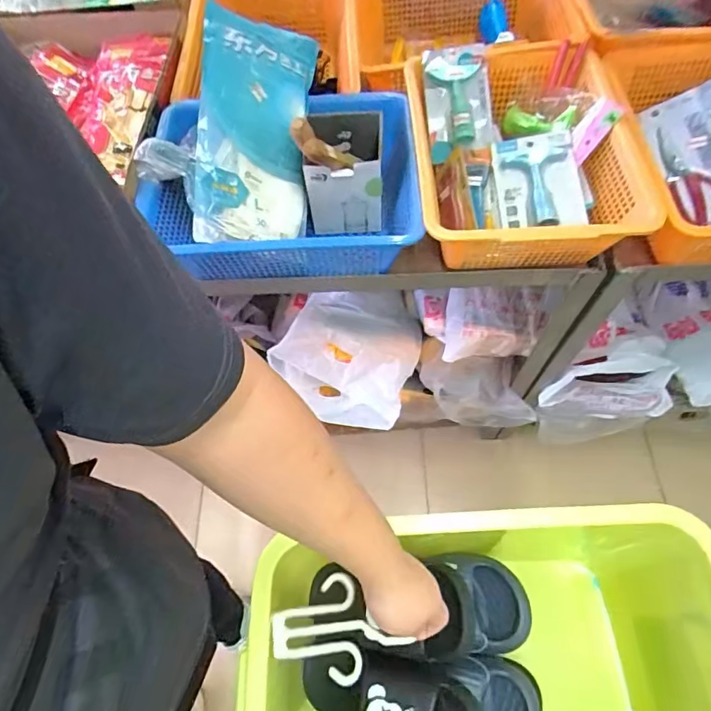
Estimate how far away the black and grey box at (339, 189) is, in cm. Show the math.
Edge pixels: (342, 112), (345, 235)
Real size ≈ 17.8 cm
Size in pixels = √((345 - 342)² + (235 - 112)²) = 123 px
Focal length ≈ 490 px
Depth = focal length · real size / size in pixels = 490 · 17.8 / 123 = 70.9 cm
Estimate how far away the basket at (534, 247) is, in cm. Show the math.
Edge pixels: (421, 203), (664, 203)
Real size ≈ 35.0 cm
Size in pixels = 664 - 421 = 243 px
Depth = focal length · real size / size in pixels = 490 · 35.0 / 243 = 70.6 cm
